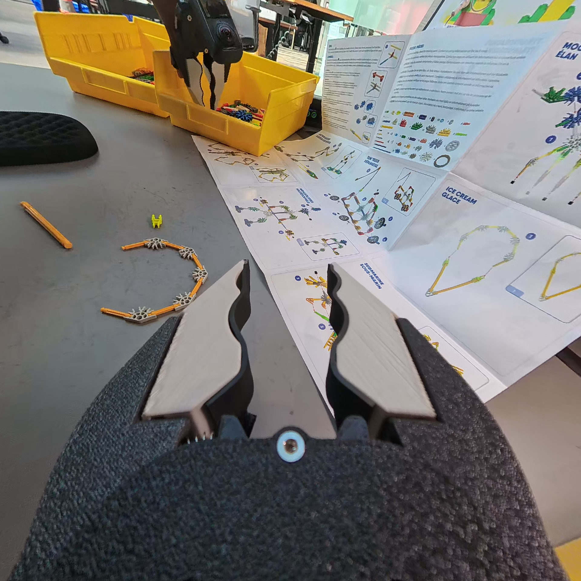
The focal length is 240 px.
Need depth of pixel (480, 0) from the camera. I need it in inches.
Approximately 11.7in.

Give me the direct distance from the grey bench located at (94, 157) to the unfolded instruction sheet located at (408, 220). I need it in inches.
Approximately 17.4in.

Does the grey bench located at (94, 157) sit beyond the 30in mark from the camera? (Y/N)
N.

